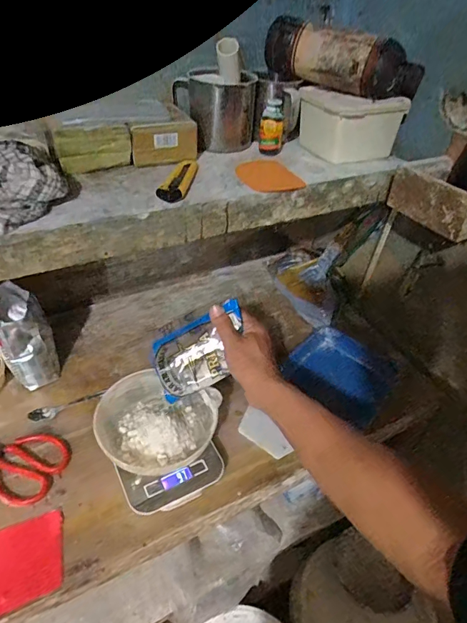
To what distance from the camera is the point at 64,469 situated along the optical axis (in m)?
0.603

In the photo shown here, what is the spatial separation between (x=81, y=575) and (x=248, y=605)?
0.576 metres

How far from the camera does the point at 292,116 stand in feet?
2.242

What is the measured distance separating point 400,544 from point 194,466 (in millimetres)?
296

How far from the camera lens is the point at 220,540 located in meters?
0.811

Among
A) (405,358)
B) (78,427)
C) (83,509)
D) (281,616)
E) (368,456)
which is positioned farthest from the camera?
(281,616)

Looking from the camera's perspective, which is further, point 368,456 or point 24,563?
point 24,563

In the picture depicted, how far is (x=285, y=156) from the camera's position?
681 millimetres

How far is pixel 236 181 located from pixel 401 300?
403 mm

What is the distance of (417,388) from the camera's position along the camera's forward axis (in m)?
0.786

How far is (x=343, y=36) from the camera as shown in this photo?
60.3cm

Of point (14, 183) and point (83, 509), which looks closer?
point (14, 183)

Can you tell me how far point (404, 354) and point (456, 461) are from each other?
0.204m

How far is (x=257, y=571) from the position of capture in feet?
2.535

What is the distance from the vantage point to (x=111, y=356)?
759 mm

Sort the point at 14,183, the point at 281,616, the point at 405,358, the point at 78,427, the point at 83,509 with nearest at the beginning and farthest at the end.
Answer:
the point at 14,183 < the point at 83,509 < the point at 78,427 < the point at 405,358 < the point at 281,616

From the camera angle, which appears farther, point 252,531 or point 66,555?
point 252,531

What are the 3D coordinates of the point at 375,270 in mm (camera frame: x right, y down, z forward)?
(276, -80, 817)

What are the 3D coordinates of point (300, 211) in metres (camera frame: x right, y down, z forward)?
(0.102, -0.150, 0.635)

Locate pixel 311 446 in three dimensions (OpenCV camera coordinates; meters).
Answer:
(0.084, 0.145, 0.452)

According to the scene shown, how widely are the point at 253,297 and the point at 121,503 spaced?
472mm

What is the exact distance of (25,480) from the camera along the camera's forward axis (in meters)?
0.577

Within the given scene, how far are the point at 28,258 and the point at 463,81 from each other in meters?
0.629
